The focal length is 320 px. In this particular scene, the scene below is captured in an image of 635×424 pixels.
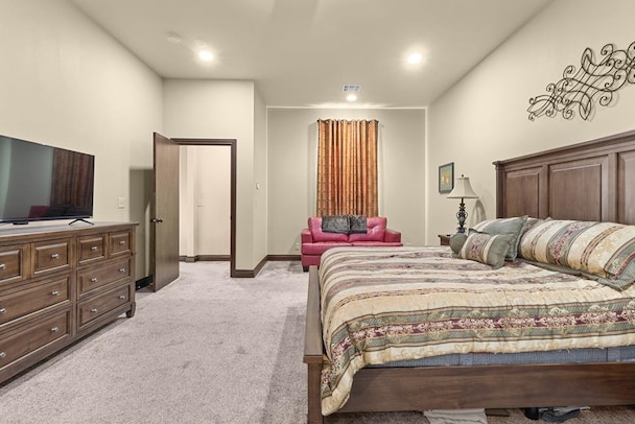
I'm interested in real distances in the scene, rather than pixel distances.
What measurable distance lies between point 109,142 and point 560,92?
442cm

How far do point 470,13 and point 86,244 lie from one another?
3.88 meters

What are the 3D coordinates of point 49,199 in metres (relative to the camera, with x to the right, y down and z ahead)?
(-2.00, -0.09, 2.43)

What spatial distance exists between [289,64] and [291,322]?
3.15 metres

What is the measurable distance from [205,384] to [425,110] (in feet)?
19.0

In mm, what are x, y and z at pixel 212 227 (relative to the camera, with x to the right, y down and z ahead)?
(-2027, 291, 6246)

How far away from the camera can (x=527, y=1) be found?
280cm

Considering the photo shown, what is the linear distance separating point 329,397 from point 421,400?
1.43 feet

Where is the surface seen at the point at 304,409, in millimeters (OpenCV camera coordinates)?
(-66, 1027, 1667)

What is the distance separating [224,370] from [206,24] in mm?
3172

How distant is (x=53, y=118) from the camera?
8.99 ft

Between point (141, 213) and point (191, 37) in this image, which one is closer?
point (191, 37)

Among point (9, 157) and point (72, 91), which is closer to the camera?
point (9, 157)

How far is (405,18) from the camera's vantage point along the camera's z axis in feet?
10.2

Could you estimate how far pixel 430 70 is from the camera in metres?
4.30

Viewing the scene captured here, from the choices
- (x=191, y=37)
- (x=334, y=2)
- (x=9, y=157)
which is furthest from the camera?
(x=191, y=37)

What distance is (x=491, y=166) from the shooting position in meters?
3.79

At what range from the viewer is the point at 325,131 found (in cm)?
603

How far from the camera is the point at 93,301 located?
8.34ft

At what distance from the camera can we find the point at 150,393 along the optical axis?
183 cm

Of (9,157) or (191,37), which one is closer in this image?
(9,157)

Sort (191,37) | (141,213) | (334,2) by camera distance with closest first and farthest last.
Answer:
(334,2)
(191,37)
(141,213)

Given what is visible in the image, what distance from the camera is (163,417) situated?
5.32ft
